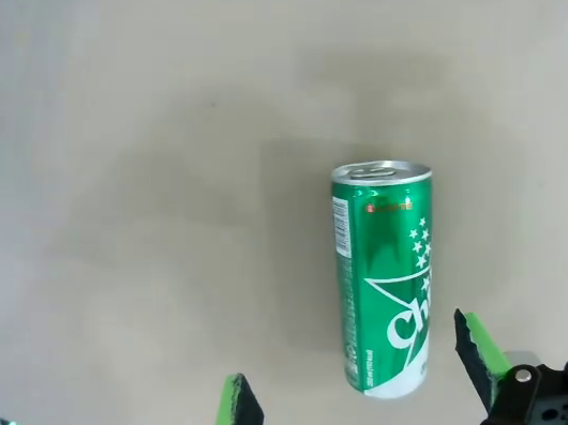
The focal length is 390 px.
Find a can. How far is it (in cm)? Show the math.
Pixel: (384, 281)
Edge pixels: (338, 281), (431, 277)
Span in the image = √((431 − 338)² + (281 − 277)²) = 93 px
Actual span ≈ 4.8 cm
Depth = focal length × actual span / span in the image = 390 × 4.8 / 93 = 20.1 cm
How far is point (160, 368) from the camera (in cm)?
27.5
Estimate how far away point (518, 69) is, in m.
0.193
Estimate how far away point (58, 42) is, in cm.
18.3
